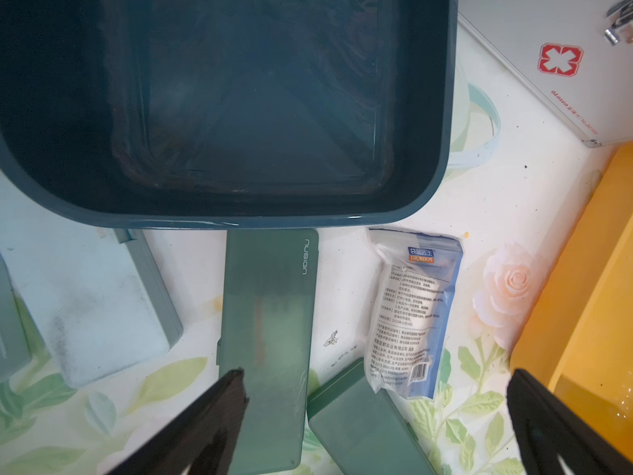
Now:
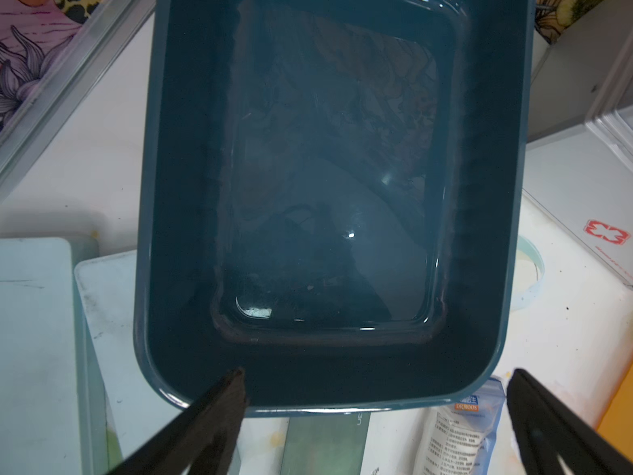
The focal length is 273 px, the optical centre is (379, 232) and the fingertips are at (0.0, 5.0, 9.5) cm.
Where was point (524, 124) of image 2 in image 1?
out of view
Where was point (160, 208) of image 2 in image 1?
out of view
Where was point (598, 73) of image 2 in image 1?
out of view
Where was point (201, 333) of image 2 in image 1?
[92, 156]
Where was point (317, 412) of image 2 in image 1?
[238, 226]
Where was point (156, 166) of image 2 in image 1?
out of view
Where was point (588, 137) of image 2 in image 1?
out of view
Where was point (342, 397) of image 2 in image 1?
[269, 213]
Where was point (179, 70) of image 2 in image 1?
out of view
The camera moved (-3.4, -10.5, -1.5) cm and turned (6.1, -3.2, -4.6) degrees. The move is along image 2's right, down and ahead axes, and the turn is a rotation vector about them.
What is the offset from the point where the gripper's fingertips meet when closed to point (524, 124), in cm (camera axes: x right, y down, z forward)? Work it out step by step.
In image 1: out of view, so can't triangulate
Depth by eye: about 21.0 cm
Right of the camera: about 11.2 cm
Down from the camera: about -7.8 cm
From the fingertips = (right, down, depth) - fingertips = (11.2, -7.8, 21.0) - (0.0, 5.0, 9.5) = (11.2, -12.8, 11.5) cm
Between the fingers? no
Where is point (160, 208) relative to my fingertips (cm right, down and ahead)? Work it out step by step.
In image 1: out of view, so can't triangulate
Depth by eye: about 16.6 cm
Right of the camera = (x - centre x) * depth / focal length = (160 - 379) * 16.6 / 273 = -13.3 cm
Down from the camera = (y - centre y) * depth / focal length = (208 - 232) * 16.6 / 273 = -1.5 cm
From the fingertips = (right, down, depth) - fingertips = (-13.3, -1.5, 16.6) - (0.0, 5.0, 9.5) = (-13.3, -6.5, 7.1) cm
Between the fingers? no
